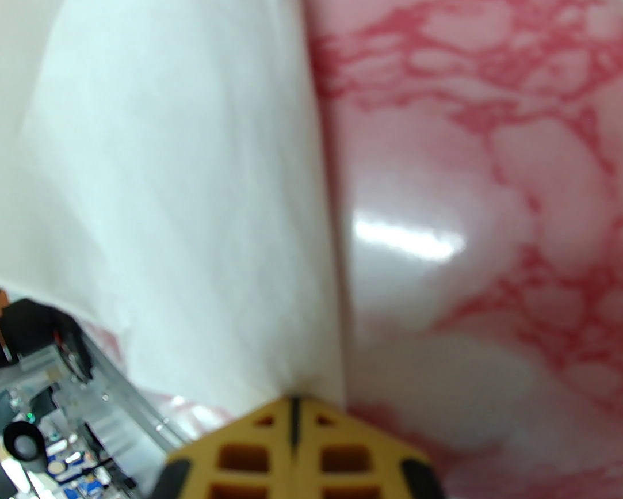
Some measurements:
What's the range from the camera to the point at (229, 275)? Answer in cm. 8.1 cm.
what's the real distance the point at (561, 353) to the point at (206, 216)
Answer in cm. 7.4 cm.
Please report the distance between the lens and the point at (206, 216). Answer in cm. 7.9 cm.
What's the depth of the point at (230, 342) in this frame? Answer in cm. 9.0 cm.
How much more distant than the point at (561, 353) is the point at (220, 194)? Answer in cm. 2.4 cm.
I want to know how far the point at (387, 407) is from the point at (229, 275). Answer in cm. 4.6 cm.
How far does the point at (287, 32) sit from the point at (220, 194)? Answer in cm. 3.4 cm.
